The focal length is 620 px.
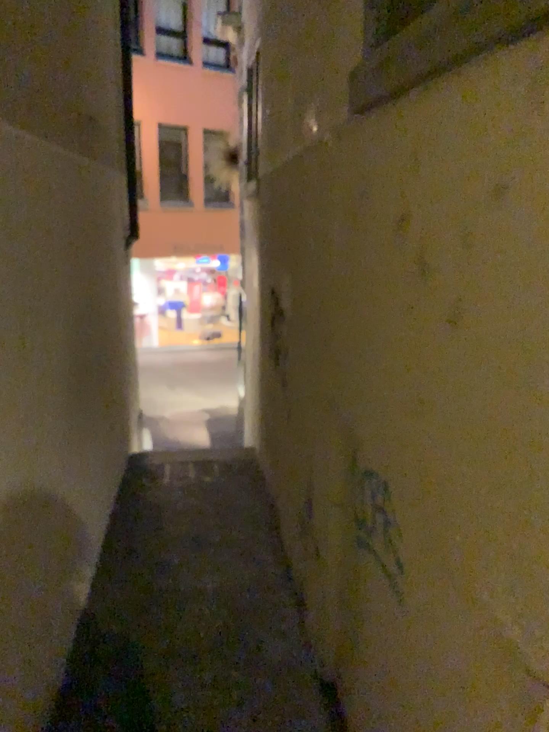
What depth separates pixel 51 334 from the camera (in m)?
3.06

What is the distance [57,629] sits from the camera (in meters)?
3.06

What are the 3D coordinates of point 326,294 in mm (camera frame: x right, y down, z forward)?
(225, -272, 2641)

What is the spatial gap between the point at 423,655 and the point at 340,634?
1.07 meters

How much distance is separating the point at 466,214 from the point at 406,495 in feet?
2.74

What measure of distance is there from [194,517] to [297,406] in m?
1.90

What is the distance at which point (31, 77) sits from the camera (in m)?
2.87

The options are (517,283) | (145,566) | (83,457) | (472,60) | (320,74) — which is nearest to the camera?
(517,283)

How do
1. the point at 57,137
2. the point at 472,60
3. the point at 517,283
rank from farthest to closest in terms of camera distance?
the point at 57,137 > the point at 472,60 > the point at 517,283

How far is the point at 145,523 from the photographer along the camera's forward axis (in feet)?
15.6

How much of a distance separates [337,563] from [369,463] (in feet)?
2.67

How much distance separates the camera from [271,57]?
12.8 feet

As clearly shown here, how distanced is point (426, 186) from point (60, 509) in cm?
252

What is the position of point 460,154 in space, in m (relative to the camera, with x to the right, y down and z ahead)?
(0.40, -0.44, 1.33)

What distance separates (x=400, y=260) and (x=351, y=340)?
0.57 meters

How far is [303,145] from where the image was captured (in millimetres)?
3068

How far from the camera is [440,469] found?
149cm

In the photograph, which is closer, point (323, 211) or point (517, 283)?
point (517, 283)

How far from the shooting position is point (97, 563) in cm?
410

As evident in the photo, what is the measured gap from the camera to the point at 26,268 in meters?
2.64

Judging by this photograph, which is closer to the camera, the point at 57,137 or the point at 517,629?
the point at 517,629

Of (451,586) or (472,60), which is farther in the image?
(451,586)

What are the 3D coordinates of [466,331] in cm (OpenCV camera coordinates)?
(42, -6, 133)
